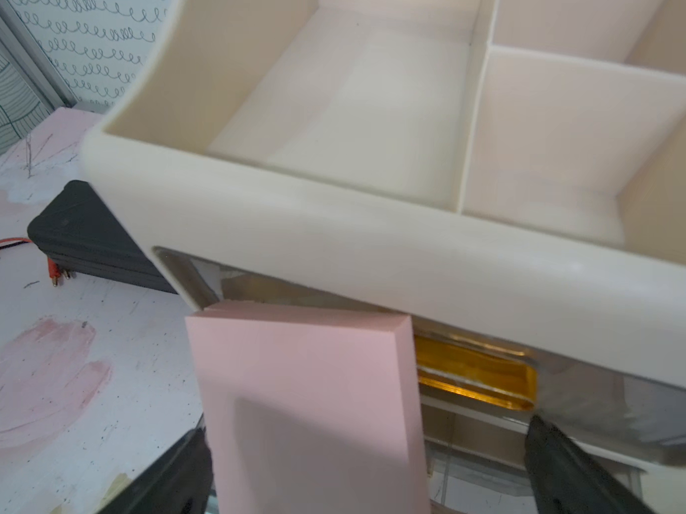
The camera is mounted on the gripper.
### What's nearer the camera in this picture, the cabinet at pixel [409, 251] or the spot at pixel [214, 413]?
the cabinet at pixel [409, 251]

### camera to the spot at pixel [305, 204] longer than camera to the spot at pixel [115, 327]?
no

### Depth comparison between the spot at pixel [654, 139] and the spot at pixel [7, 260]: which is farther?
the spot at pixel [7, 260]

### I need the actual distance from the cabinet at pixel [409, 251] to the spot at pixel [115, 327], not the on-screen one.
35.9 centimeters

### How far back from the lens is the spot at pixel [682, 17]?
8.7 centimeters

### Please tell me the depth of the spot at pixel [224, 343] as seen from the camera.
10.7 centimeters

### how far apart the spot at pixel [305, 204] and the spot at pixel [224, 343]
5.8 centimeters

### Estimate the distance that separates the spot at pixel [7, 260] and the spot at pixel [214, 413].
41.4 centimeters

